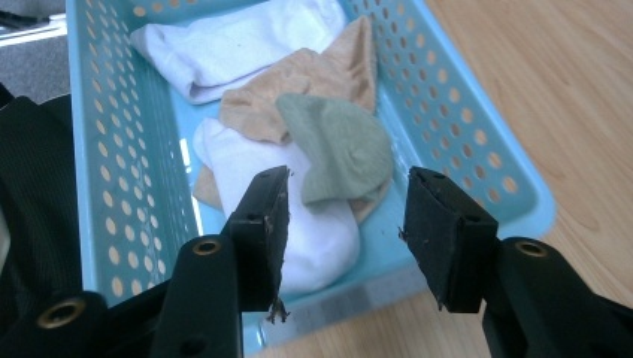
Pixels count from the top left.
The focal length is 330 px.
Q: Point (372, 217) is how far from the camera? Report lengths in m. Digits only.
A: 0.228
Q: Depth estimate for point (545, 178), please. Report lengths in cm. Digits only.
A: 24.5
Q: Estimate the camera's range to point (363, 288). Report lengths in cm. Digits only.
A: 13.5
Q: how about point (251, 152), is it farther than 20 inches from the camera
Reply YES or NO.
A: NO
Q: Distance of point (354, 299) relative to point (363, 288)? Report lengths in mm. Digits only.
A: 6
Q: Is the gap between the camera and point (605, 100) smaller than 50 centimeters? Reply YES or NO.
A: YES
